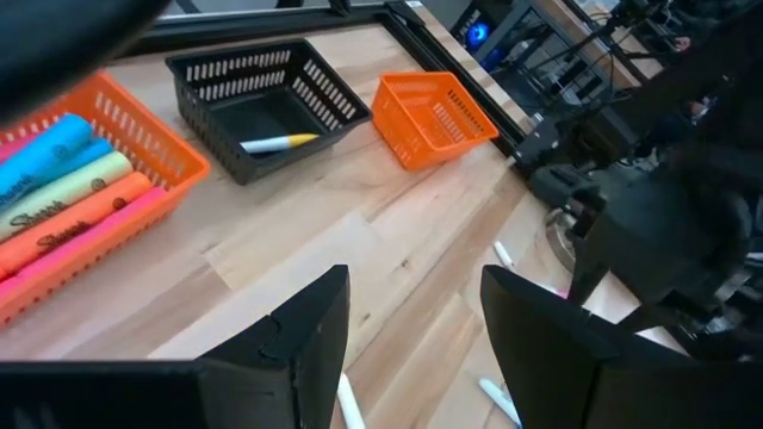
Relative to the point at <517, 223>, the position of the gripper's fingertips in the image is lower.
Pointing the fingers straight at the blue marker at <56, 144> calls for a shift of 21 cm left and 2 cm up.
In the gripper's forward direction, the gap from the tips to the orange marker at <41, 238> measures 10 cm.
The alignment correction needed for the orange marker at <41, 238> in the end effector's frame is 21 cm left and 3 cm down.
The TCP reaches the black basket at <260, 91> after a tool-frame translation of 14 cm left, 4 cm up and 32 cm forward.
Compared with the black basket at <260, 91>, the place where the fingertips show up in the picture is lower.
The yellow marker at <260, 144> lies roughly 28 cm from the fingertips.
